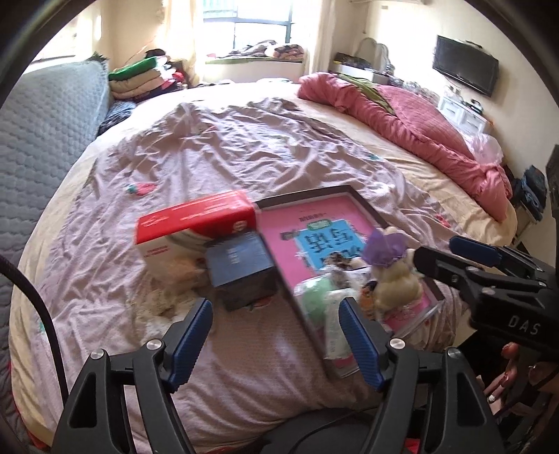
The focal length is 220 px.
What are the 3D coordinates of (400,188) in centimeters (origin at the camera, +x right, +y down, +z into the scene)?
(31.7, -14.5, 47.4)

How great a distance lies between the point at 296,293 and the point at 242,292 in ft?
0.22

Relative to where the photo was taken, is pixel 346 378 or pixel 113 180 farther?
pixel 113 180

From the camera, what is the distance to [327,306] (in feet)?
0.72

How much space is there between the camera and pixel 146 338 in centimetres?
21.0

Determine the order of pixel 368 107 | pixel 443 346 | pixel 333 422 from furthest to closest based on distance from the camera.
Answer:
pixel 368 107, pixel 443 346, pixel 333 422

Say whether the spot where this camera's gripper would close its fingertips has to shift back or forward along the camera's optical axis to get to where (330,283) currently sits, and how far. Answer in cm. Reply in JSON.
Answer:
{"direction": "forward", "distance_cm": 12.3}

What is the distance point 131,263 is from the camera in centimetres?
30.6

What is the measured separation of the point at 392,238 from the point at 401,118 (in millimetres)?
887

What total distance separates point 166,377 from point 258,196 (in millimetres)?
396

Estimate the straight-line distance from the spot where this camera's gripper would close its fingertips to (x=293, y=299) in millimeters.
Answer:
136

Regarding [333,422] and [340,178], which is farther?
[340,178]

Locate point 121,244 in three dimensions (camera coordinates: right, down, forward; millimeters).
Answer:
(-293, 1, 325)

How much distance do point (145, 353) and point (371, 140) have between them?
36.34 inches

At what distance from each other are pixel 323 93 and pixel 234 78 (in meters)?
2.01

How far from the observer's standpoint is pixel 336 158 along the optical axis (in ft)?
1.88

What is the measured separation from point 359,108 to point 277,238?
0.91m

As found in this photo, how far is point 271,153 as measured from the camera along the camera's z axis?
1.801 feet

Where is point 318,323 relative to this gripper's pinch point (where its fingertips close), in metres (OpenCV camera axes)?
(0.049, 0.060, 0.110)

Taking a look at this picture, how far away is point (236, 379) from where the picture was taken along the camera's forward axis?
21.6 cm

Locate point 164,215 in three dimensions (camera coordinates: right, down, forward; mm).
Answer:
(-164, -42, 280)

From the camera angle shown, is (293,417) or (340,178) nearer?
(293,417)

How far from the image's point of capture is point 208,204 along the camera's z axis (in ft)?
0.98

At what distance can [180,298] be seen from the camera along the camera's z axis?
278 millimetres

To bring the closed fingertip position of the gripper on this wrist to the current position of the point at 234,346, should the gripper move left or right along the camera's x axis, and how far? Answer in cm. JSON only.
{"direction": "left", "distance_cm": 5.4}

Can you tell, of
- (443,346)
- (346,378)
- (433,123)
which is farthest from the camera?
(433,123)

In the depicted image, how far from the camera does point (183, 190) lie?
0.43 m
